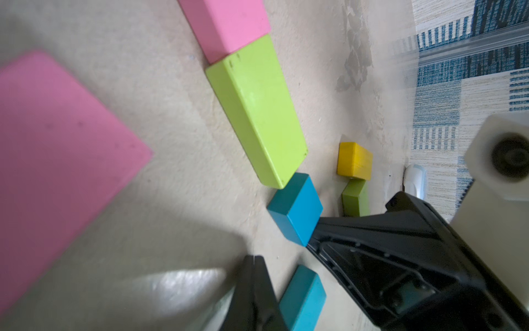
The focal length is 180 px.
Find the depth of the pink block seen at (228, 24). Answer in centimetres. Number only.
6.3
Can u tell how long the lime green block seen at (247, 79) is
Answer in centimetres. Number only.
5.6
how far is the yellow block seen at (355, 157) from the lime green block seen at (247, 79) in real life
Answer in centimetres. Number only.
13.0
